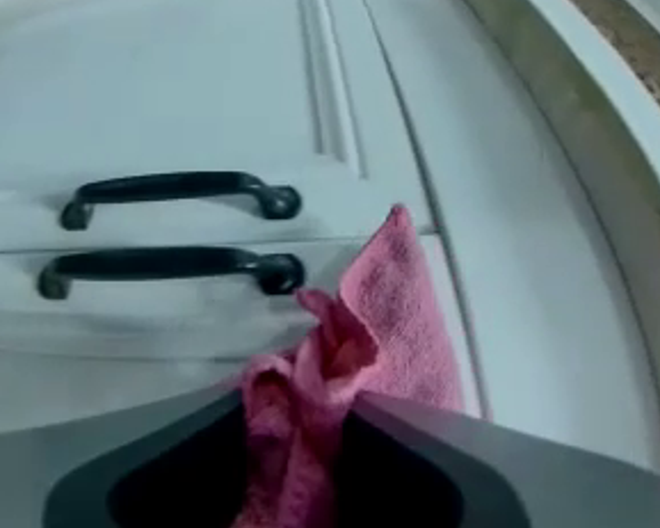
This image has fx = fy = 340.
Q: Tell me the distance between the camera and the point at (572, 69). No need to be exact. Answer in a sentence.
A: I'd say 16 centimeters.
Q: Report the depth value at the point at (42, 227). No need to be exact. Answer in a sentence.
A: The depth is 15 centimeters.
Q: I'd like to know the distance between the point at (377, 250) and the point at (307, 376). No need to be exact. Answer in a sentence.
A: It comes to 5 centimeters.
